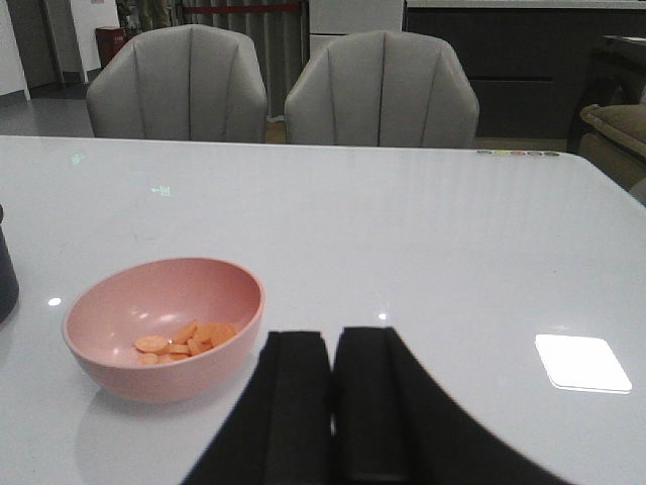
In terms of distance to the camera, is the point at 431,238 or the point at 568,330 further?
the point at 431,238

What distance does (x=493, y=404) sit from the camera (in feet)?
1.130

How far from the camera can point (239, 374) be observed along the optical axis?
36.8 centimetres

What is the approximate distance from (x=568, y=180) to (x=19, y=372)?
0.733 metres

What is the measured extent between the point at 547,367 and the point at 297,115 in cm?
94.9

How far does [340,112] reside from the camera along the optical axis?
127.6 cm

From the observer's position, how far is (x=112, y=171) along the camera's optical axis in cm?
78.9

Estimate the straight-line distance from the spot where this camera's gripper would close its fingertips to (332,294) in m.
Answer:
0.352

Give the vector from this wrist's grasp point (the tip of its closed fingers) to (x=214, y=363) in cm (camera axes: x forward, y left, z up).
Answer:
(19.4, 6.9, -5.1)

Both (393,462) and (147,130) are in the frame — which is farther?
(147,130)

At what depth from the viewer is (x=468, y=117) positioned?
114.9 centimetres

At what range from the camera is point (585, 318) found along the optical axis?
43.7 cm

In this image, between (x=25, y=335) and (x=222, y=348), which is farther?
(x=25, y=335)

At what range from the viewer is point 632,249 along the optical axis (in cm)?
55.6

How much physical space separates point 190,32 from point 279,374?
1.441 m

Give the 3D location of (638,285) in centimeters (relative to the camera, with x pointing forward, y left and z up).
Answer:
(48.6, -30.8, -5.3)

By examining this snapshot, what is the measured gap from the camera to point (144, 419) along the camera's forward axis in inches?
13.03

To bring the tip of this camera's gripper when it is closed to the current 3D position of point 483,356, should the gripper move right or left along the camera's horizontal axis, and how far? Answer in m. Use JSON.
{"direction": "right", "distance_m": 0.125}

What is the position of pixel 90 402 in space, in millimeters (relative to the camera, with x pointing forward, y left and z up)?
(345, 158, -118)

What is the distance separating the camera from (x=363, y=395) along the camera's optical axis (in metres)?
0.088

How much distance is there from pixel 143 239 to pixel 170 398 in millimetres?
294

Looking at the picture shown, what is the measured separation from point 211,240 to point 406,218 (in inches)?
9.52

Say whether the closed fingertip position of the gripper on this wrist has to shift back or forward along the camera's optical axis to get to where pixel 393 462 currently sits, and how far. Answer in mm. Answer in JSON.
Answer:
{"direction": "back", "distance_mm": 42}

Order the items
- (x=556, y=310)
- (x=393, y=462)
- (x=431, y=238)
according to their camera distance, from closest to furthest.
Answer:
(x=393, y=462) < (x=556, y=310) < (x=431, y=238)

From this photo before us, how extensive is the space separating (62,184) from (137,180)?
10.4 cm

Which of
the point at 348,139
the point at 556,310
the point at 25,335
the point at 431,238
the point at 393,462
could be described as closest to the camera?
the point at 393,462

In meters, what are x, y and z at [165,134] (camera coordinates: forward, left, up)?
(1.382, 0.431, 0.265)
